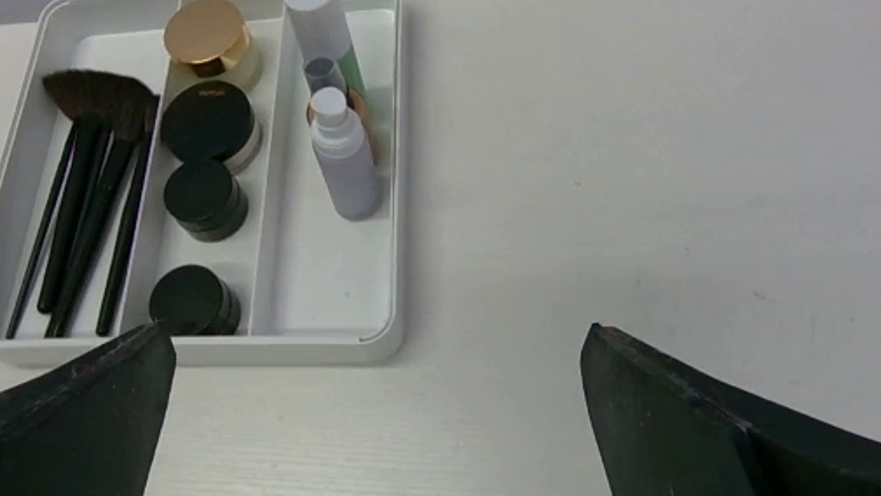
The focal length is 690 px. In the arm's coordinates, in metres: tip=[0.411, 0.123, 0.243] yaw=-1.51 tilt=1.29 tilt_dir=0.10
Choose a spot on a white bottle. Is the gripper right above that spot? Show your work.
White bottle: at (313, 11)
Spot straight below the gripper: (445, 472)
Offset right in the image ≈ -0.053 m
Offset up in the image ≈ 0.220 m
Image right, in the arm's axes = (cos(yaw), sin(yaw)) = (cos(-1.51), sin(-1.51)) = (0.061, -0.998)
Image up, in the arm's axes = (-sin(yaw), cos(yaw)) = (0.998, 0.061)
Move = offset right × image right + offset up × image up = -0.053 × (0.061, -0.998) + 0.220 × (0.998, 0.061) = (0.216, 0.066) m
Goal = tip + move = (0.411, 0.123) + (0.216, 0.066) = (0.627, 0.189) m
Length of the move = √(0.216² + 0.066²) = 0.226 m
Lined up (within 0.02 m)? 0.226 ≥ 0.02, so no
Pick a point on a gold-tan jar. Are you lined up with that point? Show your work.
Gold-tan jar: at (206, 34)
Spot straight below the gripper: (445, 472)
Offset right in the image ≈ -0.145 m
Offset up in the image ≈ 0.278 m
Image right, in the arm's axes = (cos(yaw), sin(yaw)) = (cos(-1.51), sin(-1.51)) = (0.061, -0.998)
Image up, in the arm's axes = (-sin(yaw), cos(yaw)) = (0.998, 0.061)
Move = offset right × image right + offset up × image up = -0.145 × (0.061, -0.998) + 0.278 × (0.998, 0.061) = (0.269, 0.162) m
Goal = tip + move = (0.411, 0.123) + (0.269, 0.162) = (0.680, 0.285) m
Length of the move = √(0.269² + 0.162²) = 0.314 m
Lined up (within 0.02 m)? 0.314 ≥ 0.02, so no
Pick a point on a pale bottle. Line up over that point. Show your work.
Pale bottle: at (344, 156)
Spot straight below the gripper: (445, 472)
Offset right in the image ≈ -0.043 m
Offset up in the image ≈ 0.154 m
Image right, in the arm's axes = (cos(yaw), sin(yaw)) = (cos(-1.51), sin(-1.51)) = (0.061, -0.998)
Image up, in the arm's axes = (-sin(yaw), cos(yaw)) = (0.998, 0.061)
Move = offset right × image right + offset up × image up = -0.043 × (0.061, -0.998) + 0.154 × (0.998, 0.061) = (0.151, 0.052) m
Goal = tip + move = (0.411, 0.123) + (0.151, 0.052) = (0.562, 0.175) m
Length of the move = √(0.151² + 0.052²) = 0.160 m
Lined up to begin with (within 0.02 m)? 0.160 ≥ 0.02, so no
